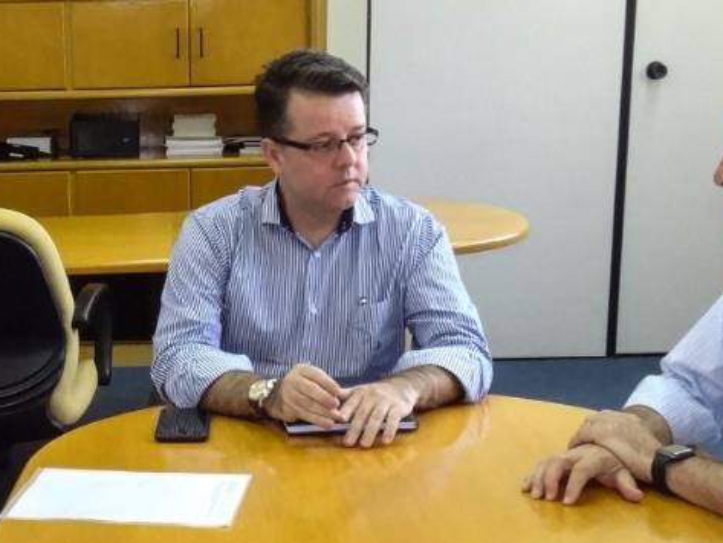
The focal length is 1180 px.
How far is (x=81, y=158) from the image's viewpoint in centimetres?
507

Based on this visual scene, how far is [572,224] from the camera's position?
15.6 ft

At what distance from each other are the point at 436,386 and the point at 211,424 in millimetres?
375

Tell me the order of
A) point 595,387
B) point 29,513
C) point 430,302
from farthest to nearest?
point 595,387
point 430,302
point 29,513

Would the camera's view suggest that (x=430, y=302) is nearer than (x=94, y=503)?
No

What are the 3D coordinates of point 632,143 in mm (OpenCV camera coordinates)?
(1068, -507, 4701)

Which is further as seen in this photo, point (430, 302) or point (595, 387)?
point (595, 387)

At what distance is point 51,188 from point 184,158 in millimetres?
577

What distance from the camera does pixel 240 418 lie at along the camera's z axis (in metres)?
1.90

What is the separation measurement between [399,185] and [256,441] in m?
3.00

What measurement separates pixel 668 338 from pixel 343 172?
301 centimetres

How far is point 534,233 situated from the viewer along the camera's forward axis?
15.6 feet

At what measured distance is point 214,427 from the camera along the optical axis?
1.86 metres

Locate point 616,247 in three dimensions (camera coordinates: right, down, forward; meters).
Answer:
(1.03, -0.10, 4.79)

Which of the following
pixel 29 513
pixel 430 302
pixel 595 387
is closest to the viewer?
pixel 29 513

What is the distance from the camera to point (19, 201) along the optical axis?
502 cm

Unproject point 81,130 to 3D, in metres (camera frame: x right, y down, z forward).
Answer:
(-1.20, -0.60, 5.06)

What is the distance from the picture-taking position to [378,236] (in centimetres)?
228

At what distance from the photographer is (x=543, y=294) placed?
15.8ft

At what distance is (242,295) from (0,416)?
0.95 meters

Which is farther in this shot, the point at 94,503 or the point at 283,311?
the point at 283,311

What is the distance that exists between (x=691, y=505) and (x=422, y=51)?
327cm

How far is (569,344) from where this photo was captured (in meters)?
4.88
